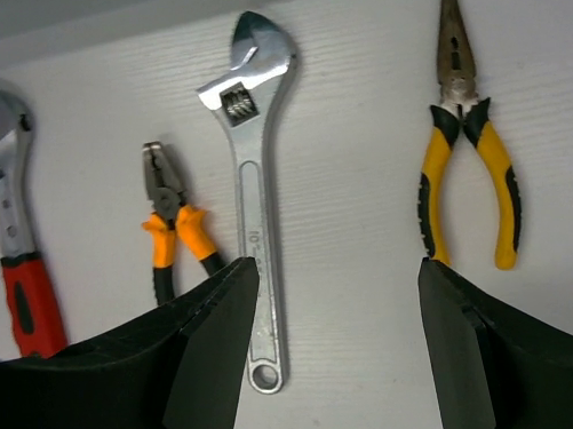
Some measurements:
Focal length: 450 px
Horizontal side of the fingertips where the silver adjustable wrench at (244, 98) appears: left
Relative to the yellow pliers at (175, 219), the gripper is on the right.
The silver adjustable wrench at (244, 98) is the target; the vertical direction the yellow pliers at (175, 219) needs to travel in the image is up.
